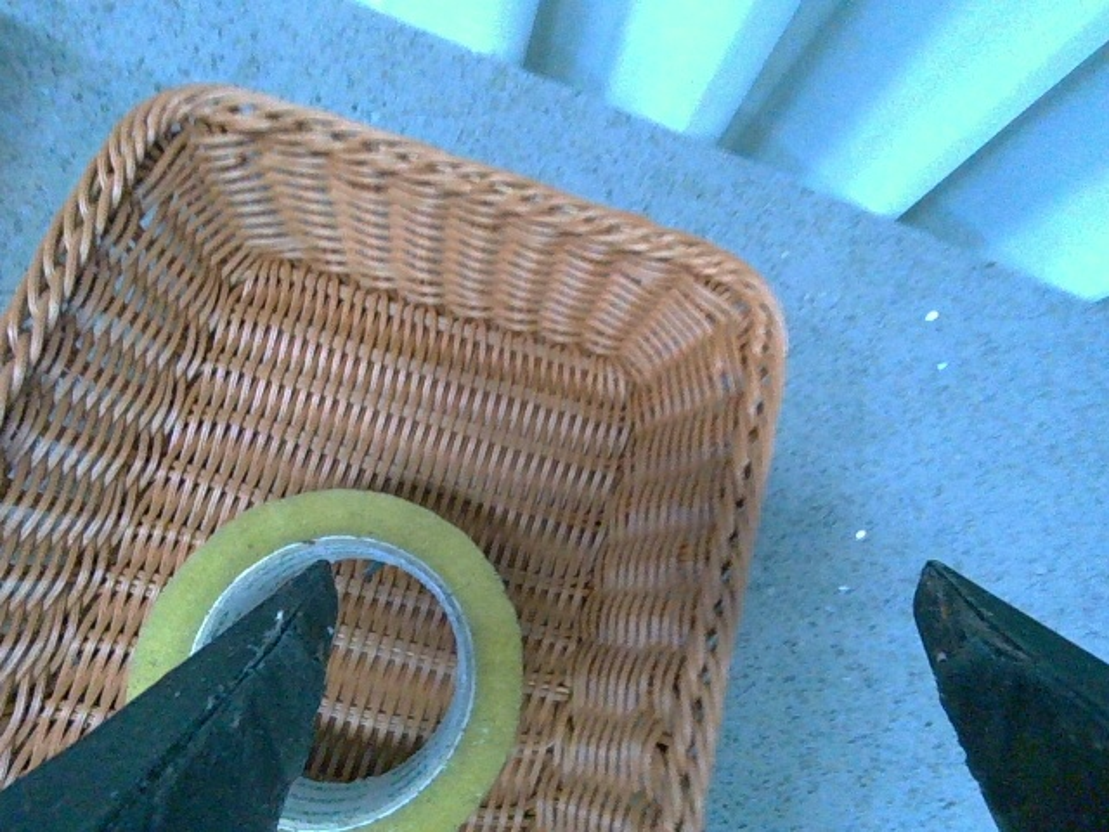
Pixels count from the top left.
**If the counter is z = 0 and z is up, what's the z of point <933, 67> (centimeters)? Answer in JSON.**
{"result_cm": 7.5}

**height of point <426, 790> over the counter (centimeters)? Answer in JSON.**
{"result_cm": 6.2}

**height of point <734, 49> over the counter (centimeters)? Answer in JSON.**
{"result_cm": 5.7}

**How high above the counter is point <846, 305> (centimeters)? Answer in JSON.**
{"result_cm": 0.0}

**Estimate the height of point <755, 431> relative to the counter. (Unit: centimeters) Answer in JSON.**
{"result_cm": 6.6}

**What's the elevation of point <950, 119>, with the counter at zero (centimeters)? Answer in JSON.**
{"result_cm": 6.4}

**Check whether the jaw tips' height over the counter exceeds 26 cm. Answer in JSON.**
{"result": false}

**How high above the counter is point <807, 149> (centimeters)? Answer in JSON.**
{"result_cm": 0.0}

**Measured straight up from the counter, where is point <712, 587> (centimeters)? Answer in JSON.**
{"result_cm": 6.6}

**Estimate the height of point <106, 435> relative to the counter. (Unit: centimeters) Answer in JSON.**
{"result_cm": 2.9}

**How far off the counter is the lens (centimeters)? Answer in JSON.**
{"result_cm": 28.0}

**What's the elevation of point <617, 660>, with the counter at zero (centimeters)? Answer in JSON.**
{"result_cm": 3.2}

